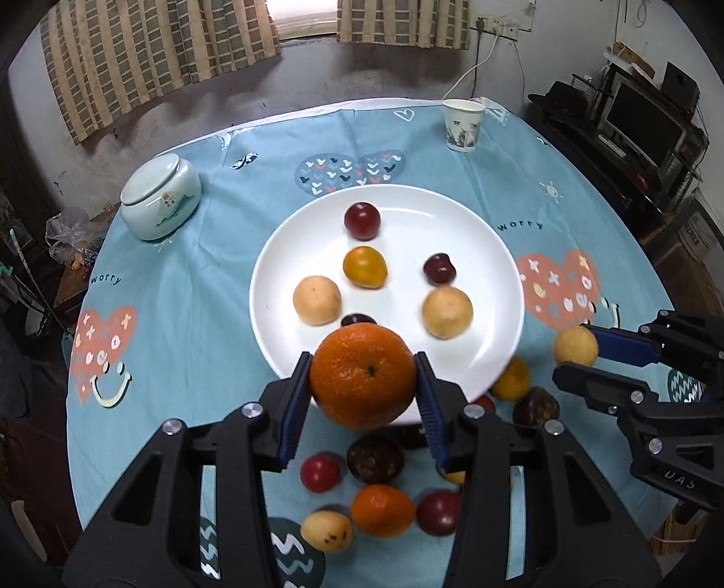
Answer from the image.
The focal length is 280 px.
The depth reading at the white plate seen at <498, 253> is 259 mm.
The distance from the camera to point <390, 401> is 94 mm.
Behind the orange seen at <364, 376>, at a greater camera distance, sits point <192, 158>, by 335 mm.
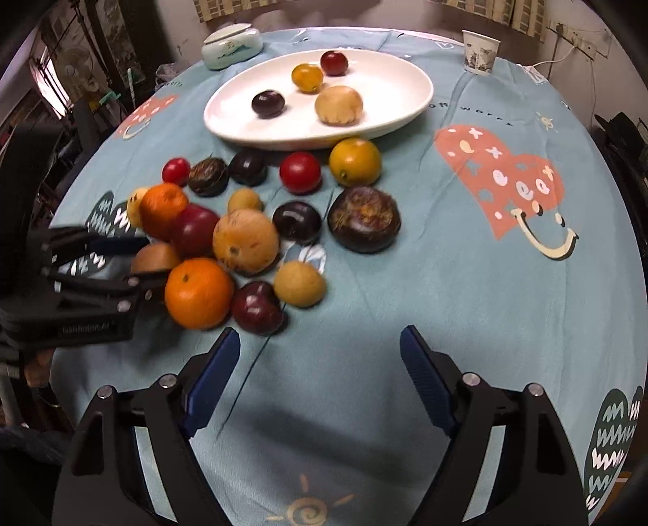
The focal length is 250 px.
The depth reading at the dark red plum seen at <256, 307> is 129 mm.
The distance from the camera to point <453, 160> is 180 mm.
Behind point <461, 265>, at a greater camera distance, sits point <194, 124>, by 116 mm.
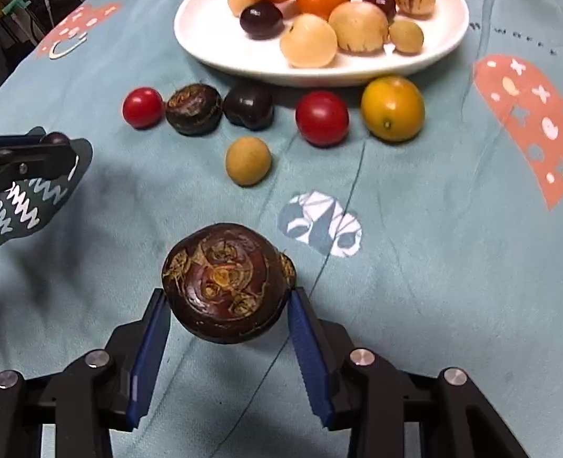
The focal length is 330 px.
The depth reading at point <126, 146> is 211 mm.
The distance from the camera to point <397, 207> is 165 mm.
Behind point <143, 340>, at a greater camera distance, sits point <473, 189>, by 80 mm.
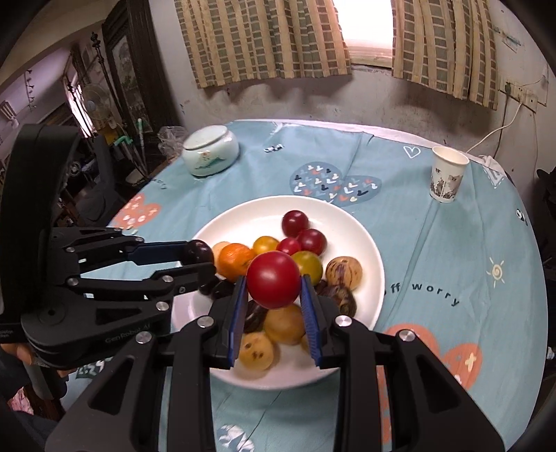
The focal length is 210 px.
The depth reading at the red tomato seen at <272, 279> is 110 mm.
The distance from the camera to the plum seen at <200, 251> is 164 mm.
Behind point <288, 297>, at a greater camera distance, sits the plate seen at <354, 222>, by 142 mm.
